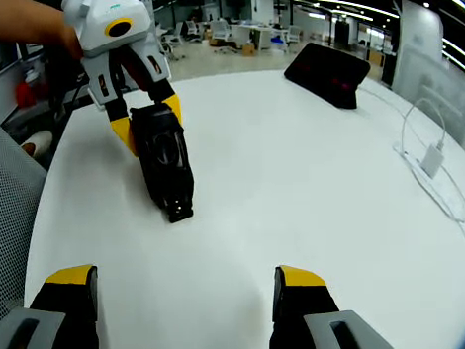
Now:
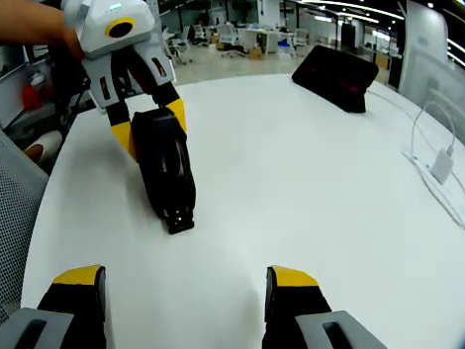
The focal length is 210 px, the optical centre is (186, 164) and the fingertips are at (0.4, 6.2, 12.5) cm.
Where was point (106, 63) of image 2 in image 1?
[104, 61]
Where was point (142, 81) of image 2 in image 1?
[139, 78]
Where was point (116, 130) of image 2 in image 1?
[115, 126]
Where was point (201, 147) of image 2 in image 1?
[197, 141]
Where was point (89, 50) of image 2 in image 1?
[89, 49]
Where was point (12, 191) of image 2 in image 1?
[11, 186]
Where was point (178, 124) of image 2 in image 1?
[175, 118]
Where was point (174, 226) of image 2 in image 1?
[175, 215]
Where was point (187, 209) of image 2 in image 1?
[186, 199]
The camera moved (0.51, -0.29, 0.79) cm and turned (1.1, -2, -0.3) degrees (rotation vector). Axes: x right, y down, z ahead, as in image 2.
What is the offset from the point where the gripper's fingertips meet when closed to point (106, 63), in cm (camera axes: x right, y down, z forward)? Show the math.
In image 1: (104, 61)
Lens distortion: too large to triangulate
Depth ≈ 19.5 cm
Right of the camera ≈ -8.6 cm
Down from the camera ≈ -10.9 cm
From the fingertips = (right, down, depth) - fingertips = (-8.6, -10.9, 19.5) - (0.4, 6.2, 12.5) = (-9.0, -17.1, 7.0) cm
Would the fingertips close on that exact spot? no
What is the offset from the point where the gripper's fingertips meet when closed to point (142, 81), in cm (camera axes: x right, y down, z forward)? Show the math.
In image 1: (139, 78)
Lens distortion: small
With the camera's turn undone = (139, 78) rotated by (-1.1, 2, 0.3) degrees = (147, 83)
Parallax in x = 147 - 142 = 5 px, too small to triangulate
Depth ≈ 23.1 cm
Right of the camera ≈ -5.1 cm
Down from the camera ≈ -9.9 cm
From the fingertips = (right, down, depth) - fingertips = (-5.1, -9.9, 23.1) - (0.4, 6.2, 12.5) = (-5.5, -16.1, 10.6) cm
Would the fingertips close on that exact spot? no
